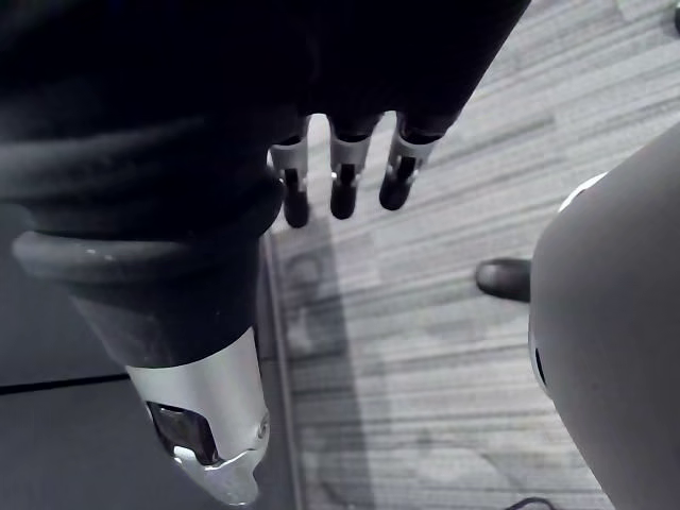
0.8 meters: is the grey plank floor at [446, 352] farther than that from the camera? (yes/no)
no
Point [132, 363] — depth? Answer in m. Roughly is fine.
0.07
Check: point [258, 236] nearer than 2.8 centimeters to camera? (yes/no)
no
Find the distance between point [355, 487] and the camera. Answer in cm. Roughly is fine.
62
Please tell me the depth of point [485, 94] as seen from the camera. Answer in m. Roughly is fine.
0.62
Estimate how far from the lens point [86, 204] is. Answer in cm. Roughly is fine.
5
